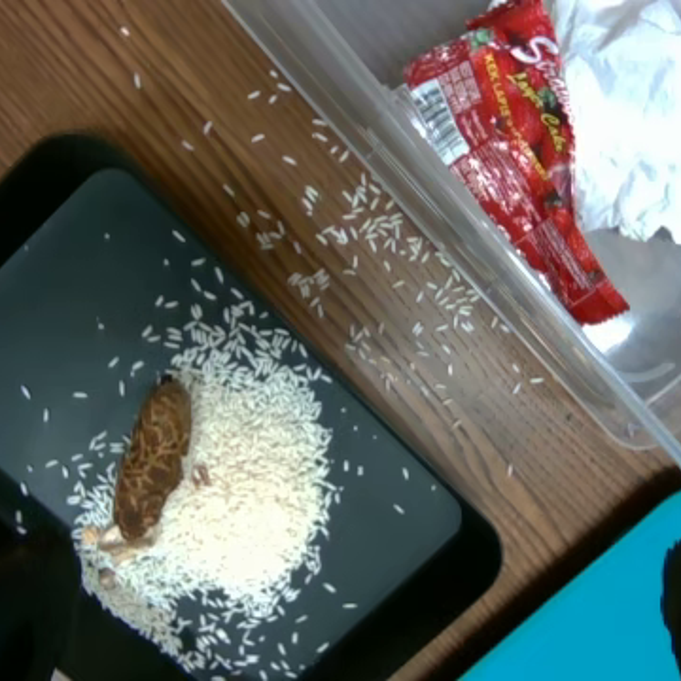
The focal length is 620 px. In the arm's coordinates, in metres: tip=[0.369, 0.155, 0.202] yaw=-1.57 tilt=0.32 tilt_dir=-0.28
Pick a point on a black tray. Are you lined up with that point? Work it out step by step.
Black tray: pixel (21, 305)
Where the gripper would land: (334, 349)
Offset right in the picture ≈ -0.145 m
Offset up in the picture ≈ 0.021 m
Picture right, in the arm's axes = (cos(yaw), sin(yaw)) = (cos(-1.57), sin(-1.57)) = (0.001, -1.000)
Picture up, in the arm's axes = (-sin(yaw), cos(yaw)) = (1.000, 0.001)
Move = offset right × picture right + offset up × picture up = -0.145 × (0.001, -1.000) + 0.021 × (1.000, 0.001) = (0.021, 0.145) m
Goal = tip + move = (0.369, 0.155) + (0.021, 0.145) = (0.390, 0.300) m
Distance to move = √(0.021² + 0.145²) = 0.147 m
Lined up (within 0.02 m)? 0.147 ≥ 0.02, so no
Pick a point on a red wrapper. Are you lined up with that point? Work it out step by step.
Red wrapper: pixel (488, 87)
Where the gripper would land: (334, 349)
Offset right in the picture ≈ 0.060 m
Offset up in the picture ≈ 0.113 m
Picture right, in the arm's axes = (cos(yaw), sin(yaw)) = (cos(-1.57), sin(-1.57)) = (0.001, -1.000)
Picture up, in the arm's axes = (-sin(yaw), cos(yaw)) = (1.000, 0.001)
Move = offset right × picture right + offset up × picture up = 0.060 × (0.001, -1.000) + 0.113 × (1.000, 0.001) = (0.113, -0.060) m
Goal = tip + move = (0.369, 0.155) + (0.113, -0.060) = (0.482, 0.095) m
Distance to move = √(0.113² + (-0.060)²) = 0.128 m
Lined up (within 0.02 m)? 0.128 ≥ 0.02, so no
